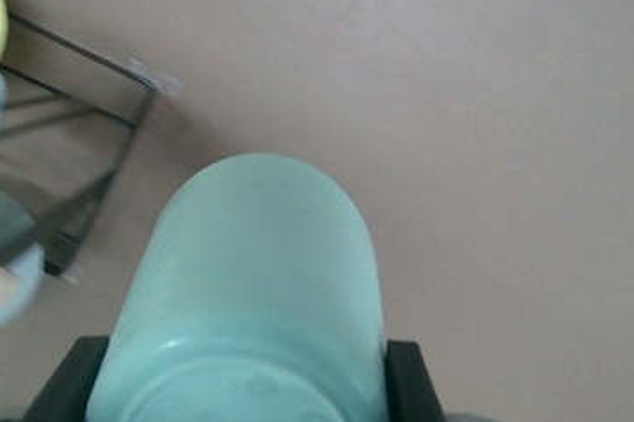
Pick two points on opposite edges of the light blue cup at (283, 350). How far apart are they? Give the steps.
True size ≈ 5.2 cm
Opposite edges: (109, 350), (382, 350)
Size in pixels = 382 - 109 = 273 px
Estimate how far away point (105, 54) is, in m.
0.409
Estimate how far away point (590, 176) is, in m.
0.418
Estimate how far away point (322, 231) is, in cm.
16.2
